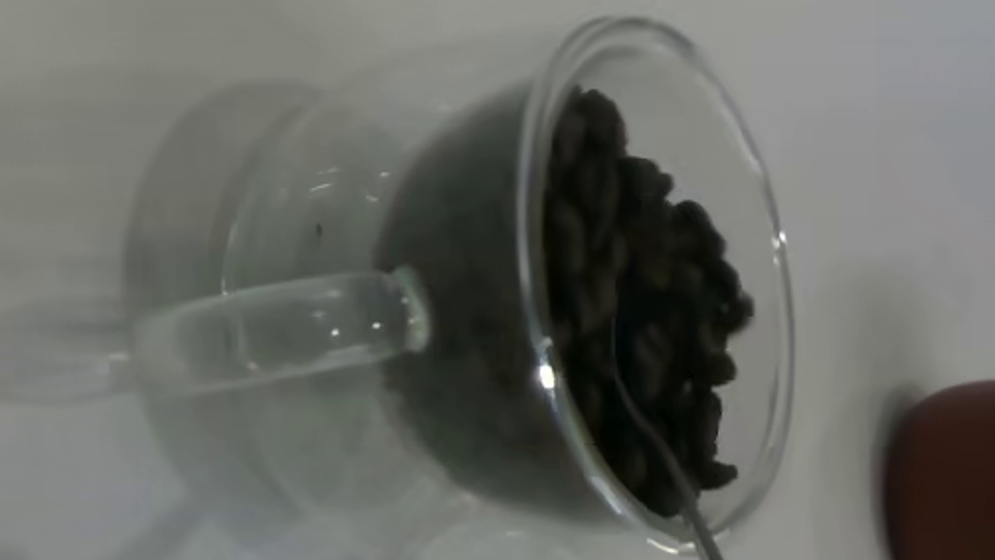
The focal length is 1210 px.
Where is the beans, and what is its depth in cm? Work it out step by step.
Location: (647, 313)
Edge pixels: (559, 128), (725, 485)
Apparent span = sqrt((725 - 559)**2 + (485 - 128)**2) = 394 px
Physical span ~ 7.2 cm
Distance from the camera = focal length * physical span / apparent span = 1210 * 7.2 / 394 = 22.1 cm
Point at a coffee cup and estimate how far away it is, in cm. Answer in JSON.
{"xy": [380, 313], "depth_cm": 17.9}
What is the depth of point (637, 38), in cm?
20.5
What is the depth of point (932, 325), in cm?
52.7
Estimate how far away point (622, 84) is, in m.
0.216
